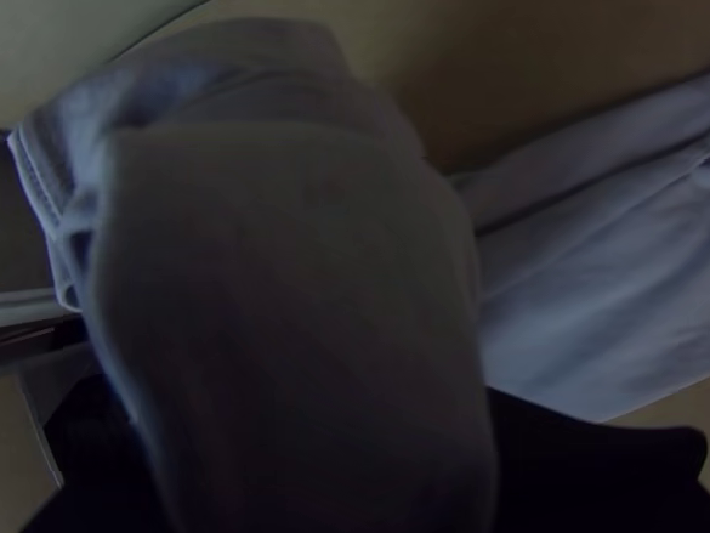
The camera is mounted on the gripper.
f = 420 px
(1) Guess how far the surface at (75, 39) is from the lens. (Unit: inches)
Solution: 11.9 inches.
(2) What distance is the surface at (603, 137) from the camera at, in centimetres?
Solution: It's 22.3 centimetres away.
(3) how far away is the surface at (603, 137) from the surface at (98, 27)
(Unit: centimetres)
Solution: 44.4 centimetres
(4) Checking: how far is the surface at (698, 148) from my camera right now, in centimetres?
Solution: Somewhere near 20.2 centimetres.
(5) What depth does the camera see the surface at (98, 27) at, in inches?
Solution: Estimated at 11.9 inches.
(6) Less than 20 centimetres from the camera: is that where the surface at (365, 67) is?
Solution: Nope.
